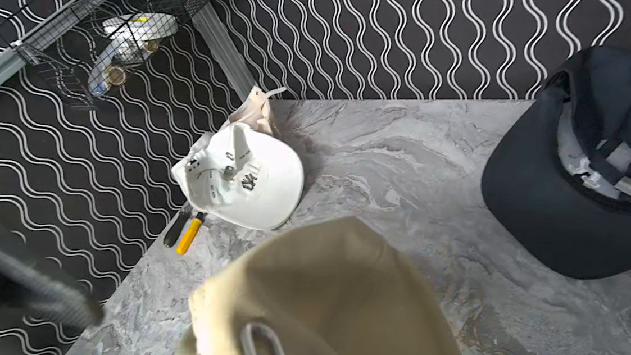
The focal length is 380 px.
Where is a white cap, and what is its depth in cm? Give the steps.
Location: (238, 174)
Opposite edges: (189, 152), (298, 201)
Size in the image = sqrt((298 - 189)**2 + (201 - 152)**2) = 120 px
Physical size ~ 23.8 cm
Depth = focal length * physical size / size in the image = 380 * 23.8 / 120 = 75.4 cm
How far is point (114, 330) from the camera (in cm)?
69.1
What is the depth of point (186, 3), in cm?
80.2
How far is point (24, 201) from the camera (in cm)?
67.1
